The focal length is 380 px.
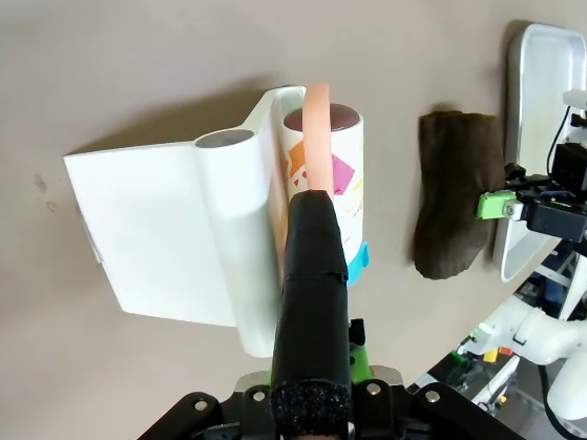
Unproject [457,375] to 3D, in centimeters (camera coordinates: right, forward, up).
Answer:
(37.3, 76.1, -35.0)

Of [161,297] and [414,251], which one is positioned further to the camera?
[414,251]

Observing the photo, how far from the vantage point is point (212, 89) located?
207mm

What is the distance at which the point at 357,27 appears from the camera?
0.245m

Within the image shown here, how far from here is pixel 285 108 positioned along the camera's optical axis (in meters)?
0.209

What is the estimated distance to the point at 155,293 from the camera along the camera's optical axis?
0.201m

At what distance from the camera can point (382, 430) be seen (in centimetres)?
7.9

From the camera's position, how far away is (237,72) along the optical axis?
211mm

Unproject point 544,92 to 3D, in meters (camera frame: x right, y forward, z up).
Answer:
(0.362, 0.445, 0.184)

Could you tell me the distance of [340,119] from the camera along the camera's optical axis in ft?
0.580

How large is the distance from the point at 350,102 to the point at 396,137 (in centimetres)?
6.1

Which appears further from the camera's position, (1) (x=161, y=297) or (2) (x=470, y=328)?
(2) (x=470, y=328)

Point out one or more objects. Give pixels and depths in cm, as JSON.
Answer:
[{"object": "tray", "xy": [538, 105], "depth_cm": 44.3}, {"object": "lint roller", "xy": [346, 204], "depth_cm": 18.3}]

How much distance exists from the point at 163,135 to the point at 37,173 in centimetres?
7.3

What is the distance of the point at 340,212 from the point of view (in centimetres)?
18.3

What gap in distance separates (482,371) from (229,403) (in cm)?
115.2

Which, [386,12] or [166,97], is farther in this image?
[386,12]

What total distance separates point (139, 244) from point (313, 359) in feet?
0.432
